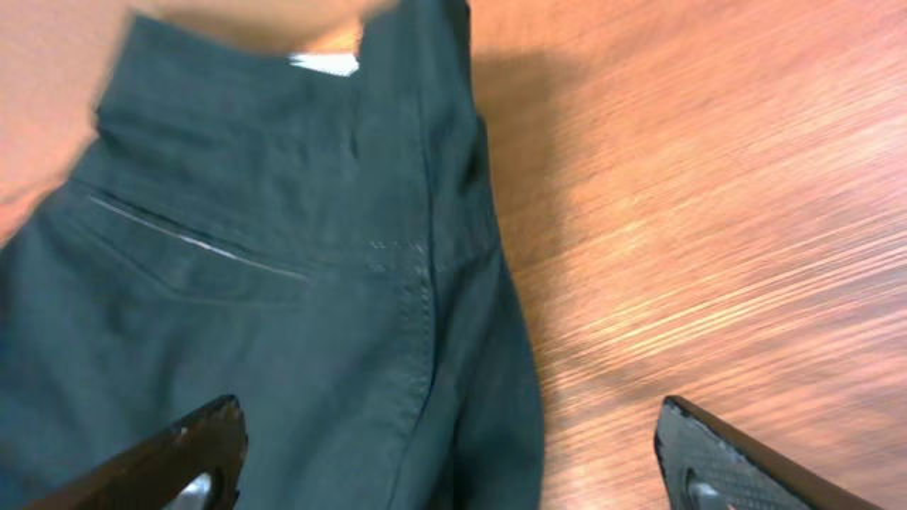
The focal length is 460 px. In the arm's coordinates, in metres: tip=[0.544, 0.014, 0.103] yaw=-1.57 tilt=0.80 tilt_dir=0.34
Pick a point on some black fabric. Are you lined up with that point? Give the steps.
Black fabric: at (257, 259)
Spot straight below the gripper: (529, 406)
Error right in the picture ≈ -0.147 m
Error up in the picture ≈ 0.073 m
Picture right, in the arm's axes = (cos(yaw), sin(yaw)) = (cos(-1.57), sin(-1.57)) = (0.001, -1.000)
Picture up, in the arm's axes = (-sin(yaw), cos(yaw)) = (1.000, 0.001)
Move = error right * picture right + error up * picture up = -0.147 * (0.001, -1.000) + 0.073 * (1.000, 0.001) = (0.073, 0.147) m
New position = tip + move = (0.544, 0.014) + (0.073, 0.147) = (0.617, 0.161) m
Length of the move = sqrt(0.073^2 + 0.147^2) = 0.164 m
Lined up (within 0.02 m)? 0.164 >= 0.02, so no
